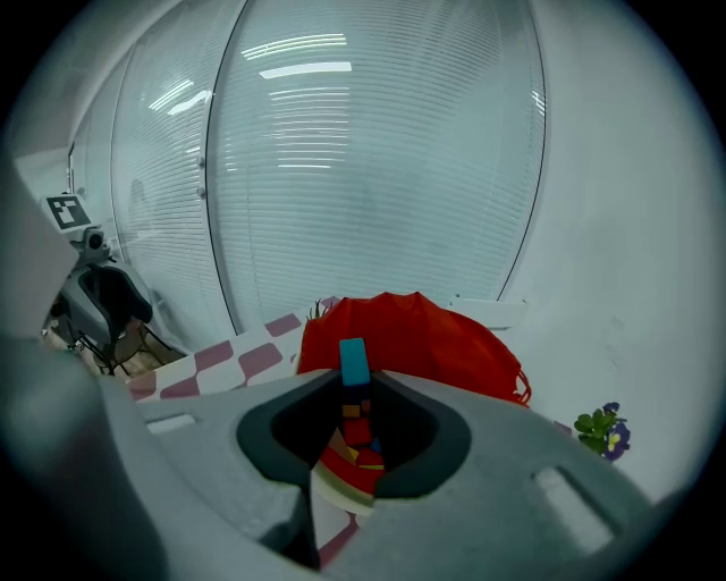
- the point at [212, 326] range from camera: 71.9 cm
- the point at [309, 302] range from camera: 62.0 cm
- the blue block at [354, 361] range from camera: 10.4 cm
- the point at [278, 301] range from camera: 62.8 cm
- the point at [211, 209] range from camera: 45.7 cm
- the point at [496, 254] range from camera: 48.6 cm
